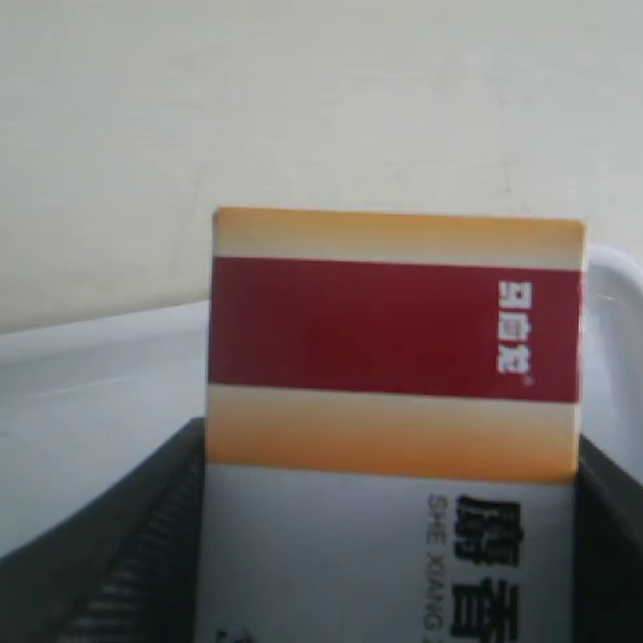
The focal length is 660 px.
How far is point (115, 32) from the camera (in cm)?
19.2
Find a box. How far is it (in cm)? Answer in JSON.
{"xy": [393, 371], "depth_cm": 9.9}
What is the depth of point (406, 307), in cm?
9.9
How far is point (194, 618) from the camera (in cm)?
9.7
